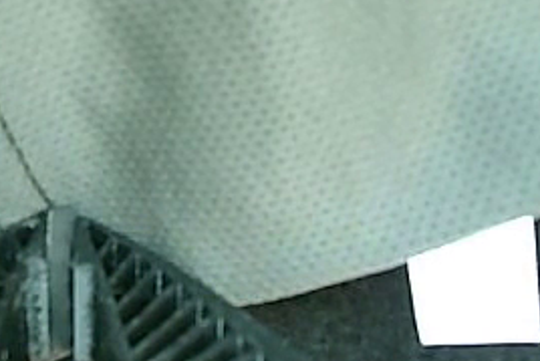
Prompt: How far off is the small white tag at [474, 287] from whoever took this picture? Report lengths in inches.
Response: 6 in.

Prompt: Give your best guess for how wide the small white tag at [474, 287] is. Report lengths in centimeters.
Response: 2 cm.

